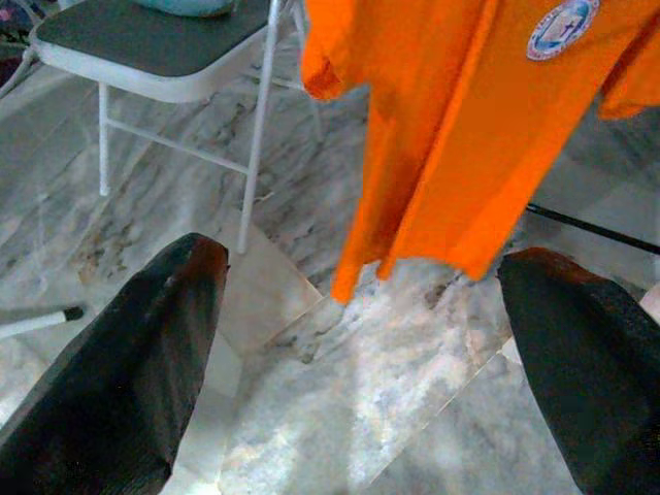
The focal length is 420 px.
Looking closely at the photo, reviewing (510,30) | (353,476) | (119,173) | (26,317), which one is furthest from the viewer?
(119,173)

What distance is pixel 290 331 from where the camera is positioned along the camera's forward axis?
2.675 ft

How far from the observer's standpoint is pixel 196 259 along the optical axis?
0.276ft

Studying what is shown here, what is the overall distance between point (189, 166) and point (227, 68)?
44.3 cm

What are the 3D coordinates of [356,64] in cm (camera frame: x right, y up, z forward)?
(2.0, 14.0, 32.6)

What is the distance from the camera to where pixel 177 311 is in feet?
0.233

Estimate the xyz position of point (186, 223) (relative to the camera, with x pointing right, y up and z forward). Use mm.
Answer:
(-332, 47, 960)

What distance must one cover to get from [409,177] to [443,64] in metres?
0.139

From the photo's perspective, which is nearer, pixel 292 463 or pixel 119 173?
pixel 292 463

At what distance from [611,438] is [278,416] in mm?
736

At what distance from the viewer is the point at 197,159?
107.8cm

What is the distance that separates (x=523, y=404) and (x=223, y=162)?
721 millimetres

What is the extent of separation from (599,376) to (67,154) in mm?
1277

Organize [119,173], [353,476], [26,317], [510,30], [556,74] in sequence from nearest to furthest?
[510,30]
[556,74]
[353,476]
[26,317]
[119,173]

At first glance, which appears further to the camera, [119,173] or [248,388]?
[119,173]

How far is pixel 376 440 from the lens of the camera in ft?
2.325

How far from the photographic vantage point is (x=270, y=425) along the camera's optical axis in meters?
0.728

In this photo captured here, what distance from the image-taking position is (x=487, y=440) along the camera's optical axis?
2.317ft

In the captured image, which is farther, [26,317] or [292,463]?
[26,317]

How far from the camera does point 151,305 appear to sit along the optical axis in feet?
0.218

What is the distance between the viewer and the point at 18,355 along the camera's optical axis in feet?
2.605

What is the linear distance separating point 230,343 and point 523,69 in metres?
0.659

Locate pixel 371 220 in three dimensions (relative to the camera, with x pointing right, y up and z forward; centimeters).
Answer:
(5.1, 2.9, 52.5)
